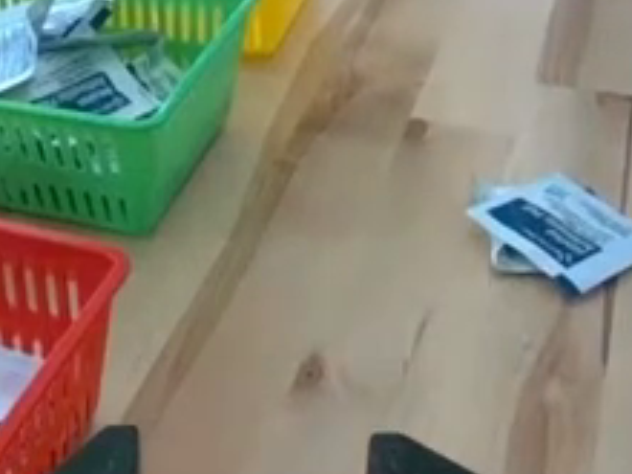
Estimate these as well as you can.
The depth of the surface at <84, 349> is 23 centimeters.
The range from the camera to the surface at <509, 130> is 40 centimeters.
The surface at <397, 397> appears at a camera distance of 28 centimeters.
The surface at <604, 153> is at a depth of 39 centimeters.
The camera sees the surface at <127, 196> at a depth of 32 centimeters.
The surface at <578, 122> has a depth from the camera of 40 centimeters.
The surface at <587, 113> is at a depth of 41 centimeters.
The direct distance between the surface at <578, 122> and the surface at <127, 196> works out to 19 centimeters.
